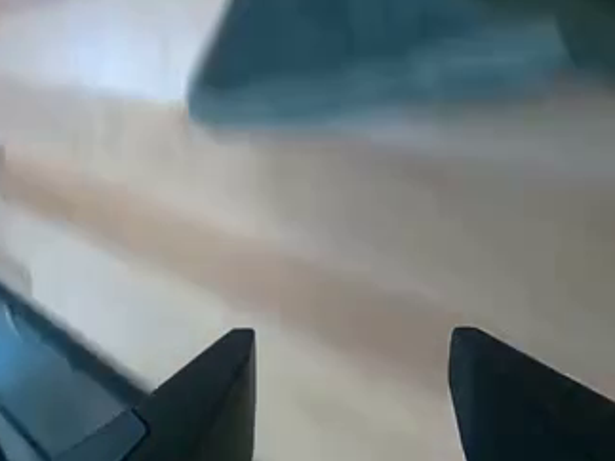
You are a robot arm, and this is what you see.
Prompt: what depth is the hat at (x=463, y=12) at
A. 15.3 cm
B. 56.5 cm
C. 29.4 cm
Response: A.

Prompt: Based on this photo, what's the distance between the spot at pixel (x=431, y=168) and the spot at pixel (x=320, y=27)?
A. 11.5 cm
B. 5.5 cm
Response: B.

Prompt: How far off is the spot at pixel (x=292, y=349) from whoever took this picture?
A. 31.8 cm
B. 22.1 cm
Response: B.

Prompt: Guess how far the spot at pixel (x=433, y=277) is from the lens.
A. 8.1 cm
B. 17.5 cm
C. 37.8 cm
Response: B.

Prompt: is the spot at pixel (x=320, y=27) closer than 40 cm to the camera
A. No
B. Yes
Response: B.

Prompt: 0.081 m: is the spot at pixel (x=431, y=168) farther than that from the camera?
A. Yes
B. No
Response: A.

